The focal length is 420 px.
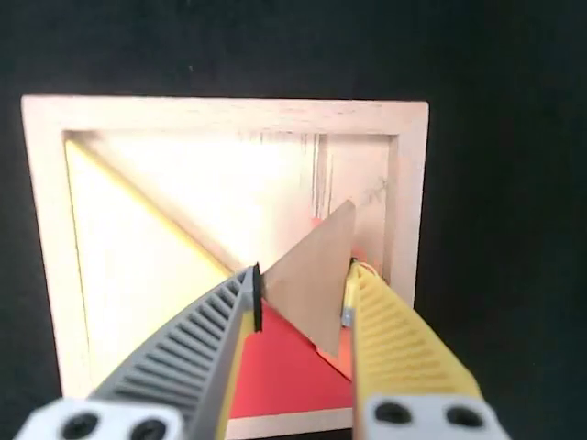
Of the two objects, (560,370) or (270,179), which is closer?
(270,179)

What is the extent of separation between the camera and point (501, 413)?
0.168 metres

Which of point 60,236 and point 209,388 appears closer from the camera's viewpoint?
point 209,388

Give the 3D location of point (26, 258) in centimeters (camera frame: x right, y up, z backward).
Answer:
(-8.0, -1.3, -13.1)

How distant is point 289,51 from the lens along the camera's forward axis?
0.129m

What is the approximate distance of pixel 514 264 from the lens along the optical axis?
0.154m

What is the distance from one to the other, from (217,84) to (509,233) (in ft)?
0.373

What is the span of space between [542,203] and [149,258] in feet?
0.450

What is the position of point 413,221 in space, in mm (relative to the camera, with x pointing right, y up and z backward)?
(44, -2, -142)

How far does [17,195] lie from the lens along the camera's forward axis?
0.415 feet

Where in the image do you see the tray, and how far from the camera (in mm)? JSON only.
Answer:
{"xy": [220, 113], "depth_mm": 124}

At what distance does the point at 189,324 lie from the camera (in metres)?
0.098

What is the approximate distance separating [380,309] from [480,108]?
0.078m

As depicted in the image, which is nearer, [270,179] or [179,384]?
[179,384]

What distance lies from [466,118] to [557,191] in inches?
1.76

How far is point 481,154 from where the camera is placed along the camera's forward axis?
0.468 ft

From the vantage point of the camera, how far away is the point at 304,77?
0.131m

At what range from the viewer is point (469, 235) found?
14.9 cm
